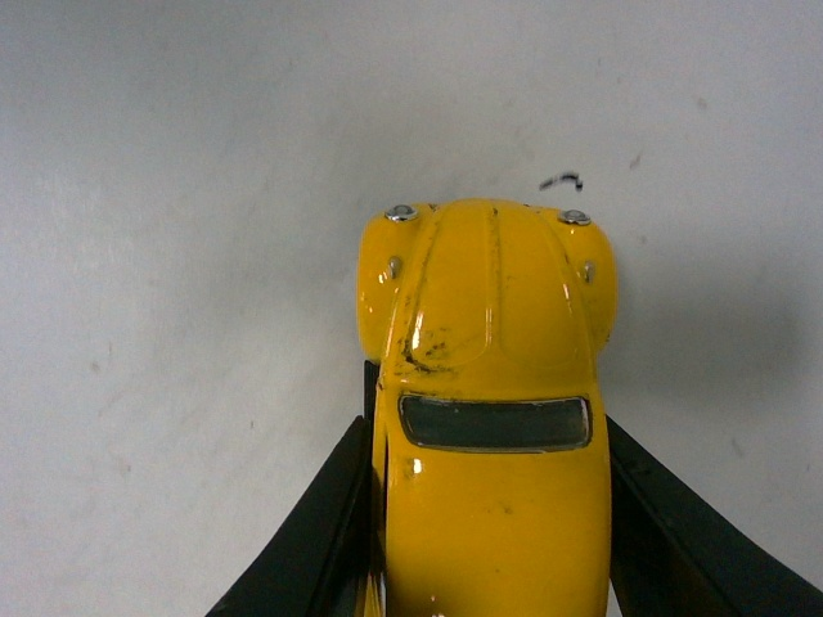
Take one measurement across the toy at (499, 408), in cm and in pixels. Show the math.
Real span ≈ 3.5 cm
Endpoints: (376, 408), (602, 408)
Apparent span = 602 - 376 = 226 px
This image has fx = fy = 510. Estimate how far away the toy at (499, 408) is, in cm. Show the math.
Depth = focal length * real span / apparent span = 510 * 3.5 / 226 = 7.9 cm
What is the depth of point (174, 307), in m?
0.107
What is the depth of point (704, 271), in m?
0.114
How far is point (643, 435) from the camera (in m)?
0.116
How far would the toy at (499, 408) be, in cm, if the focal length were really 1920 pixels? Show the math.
Depth = focal length * real span / apparent span = 1920 * 3.5 / 226 = 29.7 cm
